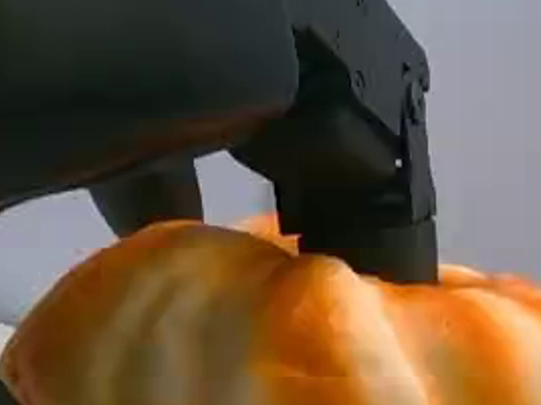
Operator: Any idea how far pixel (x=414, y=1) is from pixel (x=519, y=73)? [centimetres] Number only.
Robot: 6.7
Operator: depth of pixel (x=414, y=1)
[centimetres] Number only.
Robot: 43.2
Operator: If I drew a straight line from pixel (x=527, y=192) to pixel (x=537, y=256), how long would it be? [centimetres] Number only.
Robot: 3.5
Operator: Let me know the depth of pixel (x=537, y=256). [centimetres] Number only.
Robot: 42.4
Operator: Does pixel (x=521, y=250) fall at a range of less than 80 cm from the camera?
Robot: Yes
